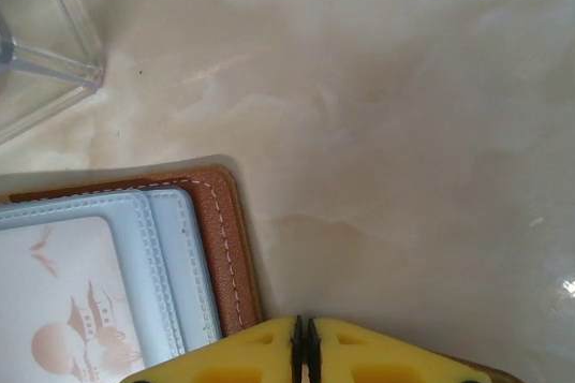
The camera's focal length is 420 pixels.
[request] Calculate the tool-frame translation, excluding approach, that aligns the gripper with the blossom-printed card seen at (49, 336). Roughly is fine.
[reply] 6 cm left and 1 cm down.
